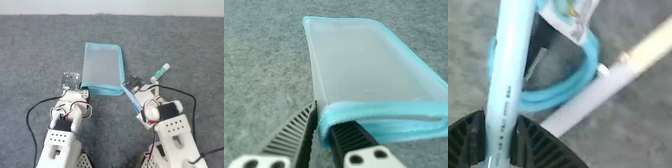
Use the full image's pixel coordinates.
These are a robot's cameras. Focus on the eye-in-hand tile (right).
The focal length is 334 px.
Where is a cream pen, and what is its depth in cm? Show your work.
Position in the image: (656, 46)
Edge pixels: (634, 46), (650, 66)
Apparent size = √((650 − 634)² + (66 − 46)²) = 26 px
Real size ≈ 1.3 cm
Depth = focal length × real size ÷ apparent size = 334 × 1.3 ÷ 26 = 16.7 cm
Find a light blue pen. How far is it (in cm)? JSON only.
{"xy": [516, 35], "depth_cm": 11.6}
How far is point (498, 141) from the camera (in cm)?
12.8
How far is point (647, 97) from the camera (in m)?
0.197
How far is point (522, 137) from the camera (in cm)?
11.9
